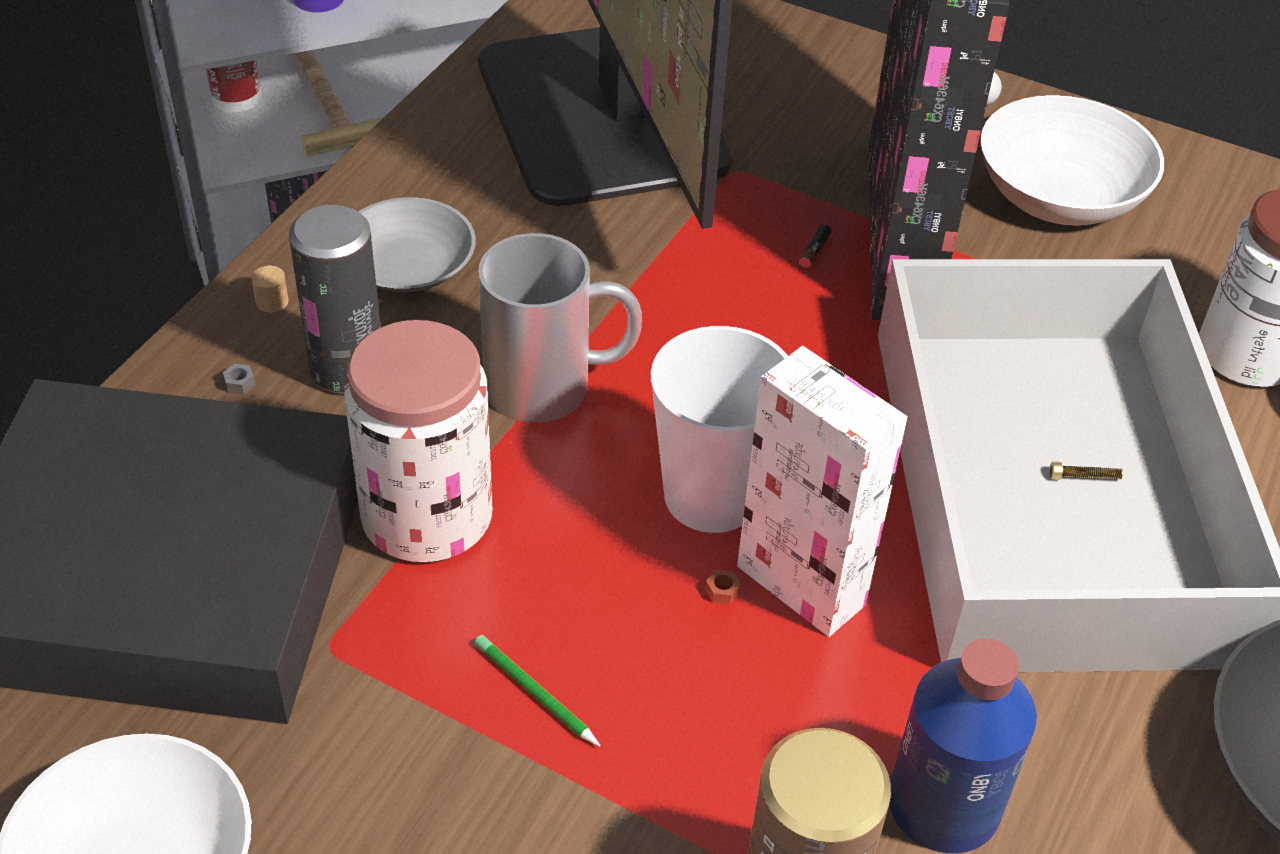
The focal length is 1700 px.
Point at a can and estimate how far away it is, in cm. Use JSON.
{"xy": [334, 288], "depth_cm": 111.8}
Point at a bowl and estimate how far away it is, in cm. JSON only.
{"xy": [1070, 159], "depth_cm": 139.8}
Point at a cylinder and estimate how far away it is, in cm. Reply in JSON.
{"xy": [270, 288], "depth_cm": 123.3}
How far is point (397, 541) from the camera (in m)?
1.08
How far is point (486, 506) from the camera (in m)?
1.09
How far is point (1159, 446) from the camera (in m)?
1.19
